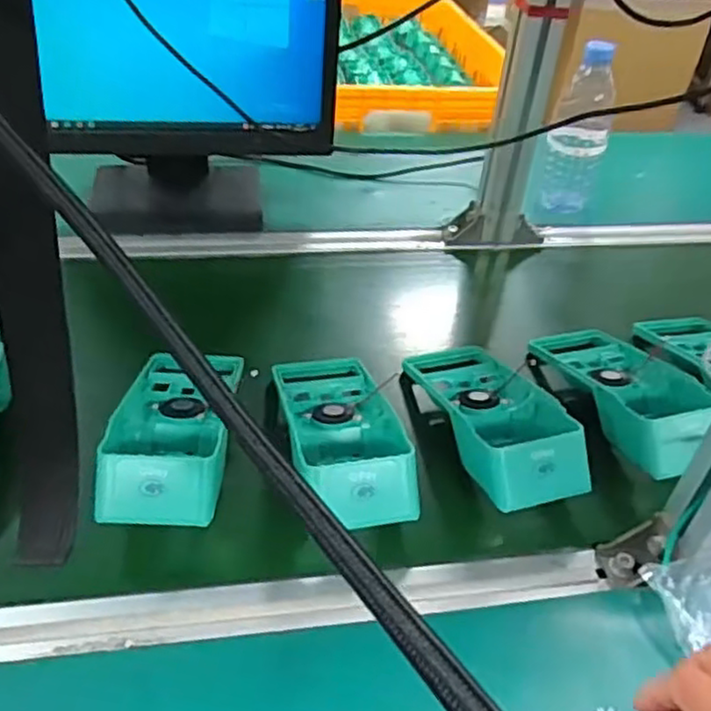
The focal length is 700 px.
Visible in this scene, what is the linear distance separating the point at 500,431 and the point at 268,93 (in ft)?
1.449

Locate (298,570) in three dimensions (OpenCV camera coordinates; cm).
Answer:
(-3.9, 14.6, 47.3)

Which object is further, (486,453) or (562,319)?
(562,319)

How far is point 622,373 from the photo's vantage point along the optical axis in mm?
624

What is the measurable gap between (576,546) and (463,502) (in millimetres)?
86

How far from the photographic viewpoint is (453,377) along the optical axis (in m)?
0.614

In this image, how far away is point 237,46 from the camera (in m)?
0.701

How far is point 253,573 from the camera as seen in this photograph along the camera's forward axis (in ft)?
1.536

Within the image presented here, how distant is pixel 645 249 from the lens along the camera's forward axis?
0.792m

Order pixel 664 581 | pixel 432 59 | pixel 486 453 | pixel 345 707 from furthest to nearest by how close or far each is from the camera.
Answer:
pixel 432 59
pixel 486 453
pixel 664 581
pixel 345 707

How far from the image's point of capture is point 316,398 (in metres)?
0.571

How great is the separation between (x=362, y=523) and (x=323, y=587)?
48 millimetres

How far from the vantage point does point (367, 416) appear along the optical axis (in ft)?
1.831

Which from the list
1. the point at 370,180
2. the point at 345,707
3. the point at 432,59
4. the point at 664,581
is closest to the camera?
the point at 345,707

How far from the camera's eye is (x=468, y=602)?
461mm

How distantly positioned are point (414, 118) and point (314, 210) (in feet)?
0.859

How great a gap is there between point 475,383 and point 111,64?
504 millimetres

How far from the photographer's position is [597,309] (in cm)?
74.6

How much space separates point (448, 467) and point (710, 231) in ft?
1.475

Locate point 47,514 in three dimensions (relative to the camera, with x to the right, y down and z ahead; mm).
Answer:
(-134, 69, 303)

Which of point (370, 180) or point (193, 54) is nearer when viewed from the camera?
point (193, 54)

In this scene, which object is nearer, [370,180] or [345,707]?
[345,707]

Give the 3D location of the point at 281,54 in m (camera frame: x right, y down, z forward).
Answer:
(-0.078, -0.314, 0.729)
